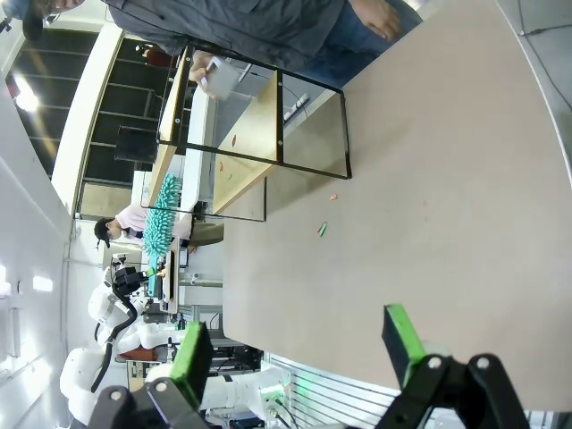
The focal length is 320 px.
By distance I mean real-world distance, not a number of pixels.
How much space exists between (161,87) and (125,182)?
6.695 ft

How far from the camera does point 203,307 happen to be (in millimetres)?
2792

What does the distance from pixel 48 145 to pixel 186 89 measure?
554.4 cm

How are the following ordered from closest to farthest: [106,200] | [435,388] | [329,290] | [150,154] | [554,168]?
[435,388]
[554,168]
[329,290]
[150,154]
[106,200]

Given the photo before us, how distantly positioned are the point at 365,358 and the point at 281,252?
392 mm

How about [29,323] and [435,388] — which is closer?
[435,388]

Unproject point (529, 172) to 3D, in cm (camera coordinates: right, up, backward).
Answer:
(28.4, 5.6, -29.7)

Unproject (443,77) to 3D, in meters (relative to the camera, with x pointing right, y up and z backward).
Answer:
(0.240, 0.219, -0.417)

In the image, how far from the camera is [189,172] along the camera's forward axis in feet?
7.377

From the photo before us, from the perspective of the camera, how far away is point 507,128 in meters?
0.325

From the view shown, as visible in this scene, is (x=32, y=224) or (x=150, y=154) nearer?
(x=150, y=154)

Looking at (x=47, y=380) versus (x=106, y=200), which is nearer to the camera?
(x=47, y=380)

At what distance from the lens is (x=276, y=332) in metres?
0.816

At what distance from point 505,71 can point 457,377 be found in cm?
41.2

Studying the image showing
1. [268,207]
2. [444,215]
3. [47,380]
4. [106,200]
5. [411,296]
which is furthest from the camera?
[106,200]

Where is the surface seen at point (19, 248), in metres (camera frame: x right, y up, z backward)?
(-2.883, -0.302, -2.599)

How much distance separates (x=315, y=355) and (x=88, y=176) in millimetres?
5860

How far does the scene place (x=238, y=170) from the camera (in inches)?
27.81

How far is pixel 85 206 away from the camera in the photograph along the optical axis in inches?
199.44

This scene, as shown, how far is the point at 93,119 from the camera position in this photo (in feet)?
15.928

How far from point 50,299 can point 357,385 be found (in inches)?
191.41

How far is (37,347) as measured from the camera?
3.040 m

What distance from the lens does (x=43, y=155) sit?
4.223m
